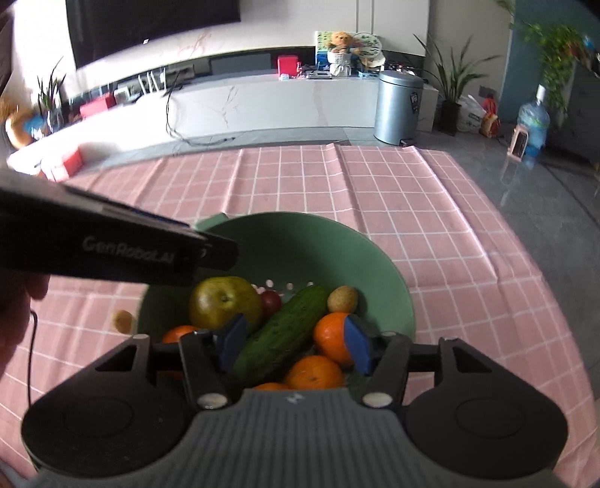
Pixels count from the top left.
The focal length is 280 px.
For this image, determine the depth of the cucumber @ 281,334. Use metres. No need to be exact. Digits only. 0.21
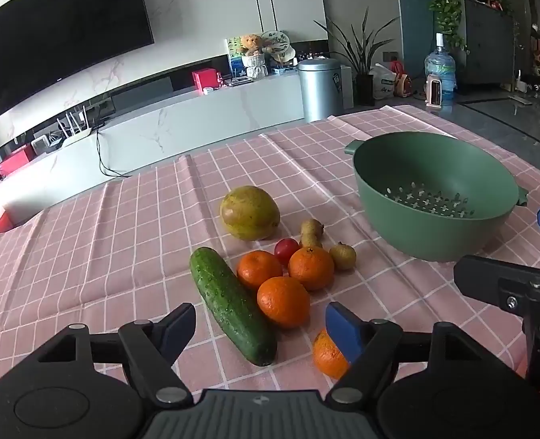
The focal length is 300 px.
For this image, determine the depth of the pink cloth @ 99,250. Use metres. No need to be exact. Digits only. 0.38
